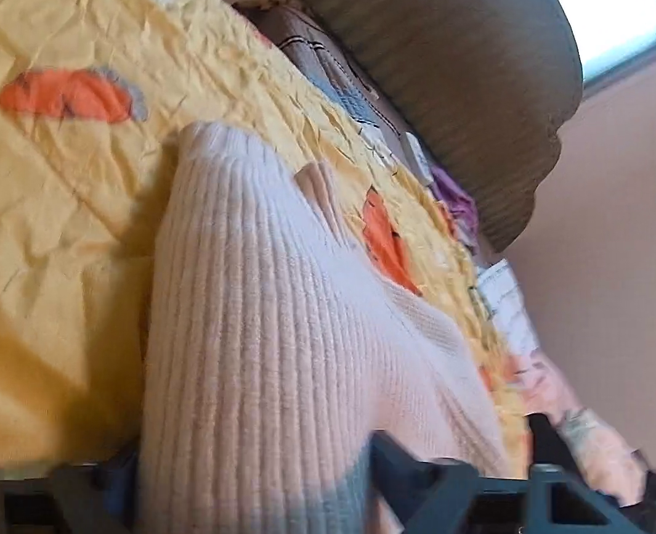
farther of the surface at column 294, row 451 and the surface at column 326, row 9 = surface at column 326, row 9
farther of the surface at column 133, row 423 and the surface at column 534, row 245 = surface at column 534, row 245
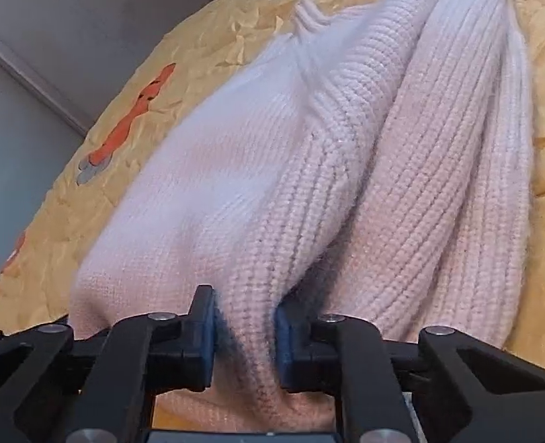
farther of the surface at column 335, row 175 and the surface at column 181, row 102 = surface at column 181, row 102
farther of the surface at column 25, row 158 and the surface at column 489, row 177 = surface at column 25, row 158
